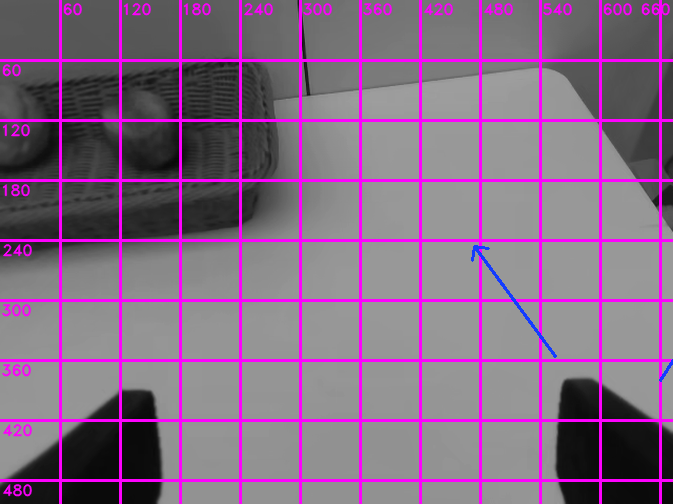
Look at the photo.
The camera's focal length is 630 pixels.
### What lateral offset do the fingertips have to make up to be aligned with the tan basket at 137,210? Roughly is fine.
Left 6 in.

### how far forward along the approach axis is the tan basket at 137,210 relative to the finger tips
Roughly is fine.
Around 14 in.

